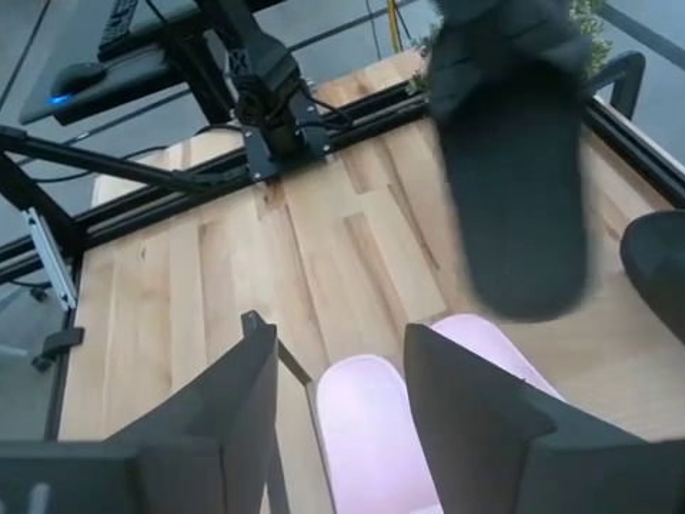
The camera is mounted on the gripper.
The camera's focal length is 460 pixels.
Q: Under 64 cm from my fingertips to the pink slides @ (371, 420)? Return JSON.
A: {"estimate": true}
